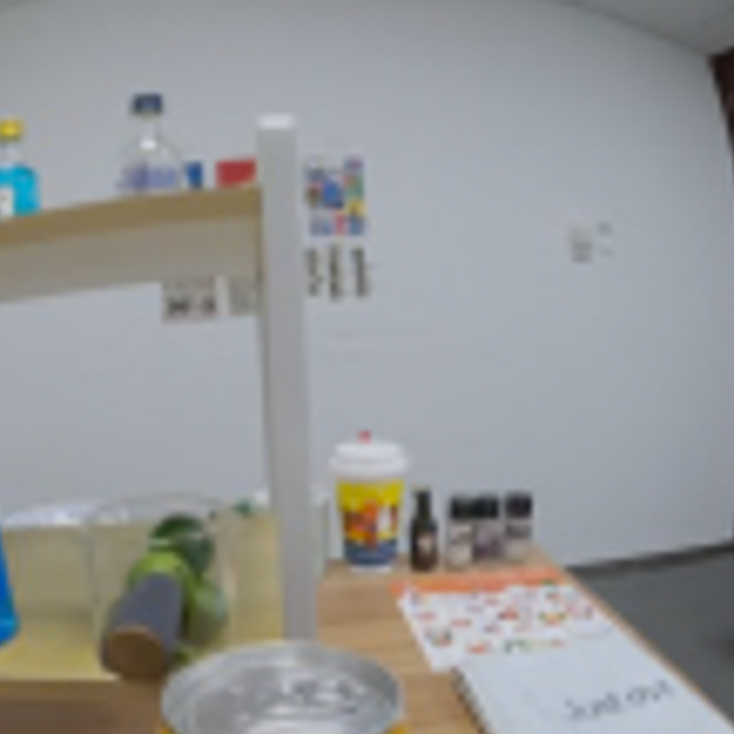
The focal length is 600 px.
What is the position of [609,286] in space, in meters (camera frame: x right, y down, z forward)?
(0.993, -0.363, 2.255)

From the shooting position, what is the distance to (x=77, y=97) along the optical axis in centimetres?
182.4

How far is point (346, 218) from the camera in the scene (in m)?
2.032

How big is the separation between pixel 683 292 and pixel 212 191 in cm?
263.4

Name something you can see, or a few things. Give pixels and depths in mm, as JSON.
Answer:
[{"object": "lidded white-and-yellow tub", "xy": [373, 501], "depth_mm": 637}, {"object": "printed orange leaflet", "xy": [494, 616], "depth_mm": 545}, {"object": "white upright post", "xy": [286, 380], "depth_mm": 180}, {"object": "dark tilted can", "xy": [151, 616], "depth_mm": 144}]

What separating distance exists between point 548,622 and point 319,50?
6.846ft

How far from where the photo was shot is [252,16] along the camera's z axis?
1935mm

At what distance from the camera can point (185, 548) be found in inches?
7.62

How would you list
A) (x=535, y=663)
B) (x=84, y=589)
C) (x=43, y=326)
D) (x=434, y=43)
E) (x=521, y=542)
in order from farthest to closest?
(x=434, y=43)
(x=43, y=326)
(x=521, y=542)
(x=535, y=663)
(x=84, y=589)

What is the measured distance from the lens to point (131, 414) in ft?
6.269

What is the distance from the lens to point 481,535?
2.207ft

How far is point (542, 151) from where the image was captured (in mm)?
2173

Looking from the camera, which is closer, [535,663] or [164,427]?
[535,663]

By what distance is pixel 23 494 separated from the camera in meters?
1.836

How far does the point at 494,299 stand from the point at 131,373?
1.327m

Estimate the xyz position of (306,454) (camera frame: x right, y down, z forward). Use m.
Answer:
(-0.019, 0.027, 0.184)

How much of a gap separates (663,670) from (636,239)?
222.9 cm

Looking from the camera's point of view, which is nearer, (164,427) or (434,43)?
(164,427)
